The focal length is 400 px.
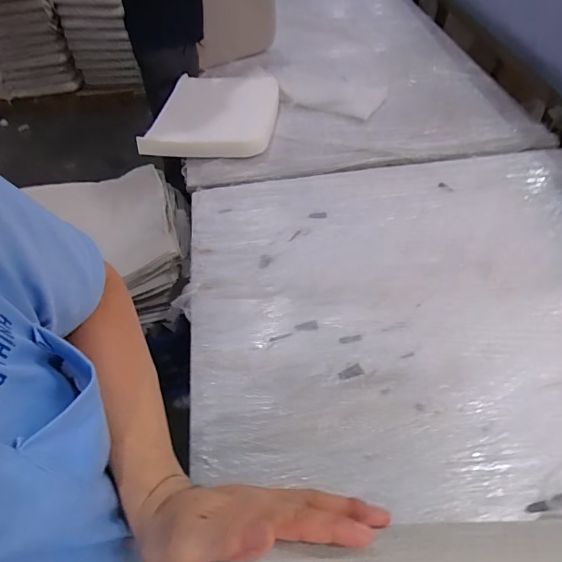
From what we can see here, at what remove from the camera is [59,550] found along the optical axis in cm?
23.0

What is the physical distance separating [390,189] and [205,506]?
1.051 meters

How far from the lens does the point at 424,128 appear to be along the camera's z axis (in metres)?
1.362

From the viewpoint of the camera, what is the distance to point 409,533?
0.289 metres

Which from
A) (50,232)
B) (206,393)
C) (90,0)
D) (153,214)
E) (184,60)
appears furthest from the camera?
(90,0)

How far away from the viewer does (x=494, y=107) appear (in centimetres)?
143.2

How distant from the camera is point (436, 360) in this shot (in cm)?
83.1

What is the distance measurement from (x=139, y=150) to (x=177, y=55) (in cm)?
50.7

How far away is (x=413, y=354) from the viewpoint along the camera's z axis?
84.5 centimetres

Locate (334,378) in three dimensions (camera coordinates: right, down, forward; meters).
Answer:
(0.110, 0.200, 0.820)

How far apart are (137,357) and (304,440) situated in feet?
1.527

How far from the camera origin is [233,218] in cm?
113.3

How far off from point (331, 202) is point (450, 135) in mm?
530

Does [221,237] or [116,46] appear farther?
[116,46]

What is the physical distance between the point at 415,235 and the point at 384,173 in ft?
0.870

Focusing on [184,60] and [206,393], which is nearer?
[206,393]

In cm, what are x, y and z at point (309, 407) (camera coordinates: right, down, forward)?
(5.7, 24.9, 78.5)

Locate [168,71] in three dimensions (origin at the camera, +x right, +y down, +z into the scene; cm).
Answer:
(-45.1, -83.8, 160.0)

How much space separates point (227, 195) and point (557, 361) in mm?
920

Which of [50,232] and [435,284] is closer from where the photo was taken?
[50,232]

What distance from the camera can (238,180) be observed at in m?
1.233

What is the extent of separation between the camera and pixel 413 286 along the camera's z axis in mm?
948

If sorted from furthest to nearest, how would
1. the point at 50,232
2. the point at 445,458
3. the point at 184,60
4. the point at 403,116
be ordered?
the point at 184,60
the point at 403,116
the point at 445,458
the point at 50,232
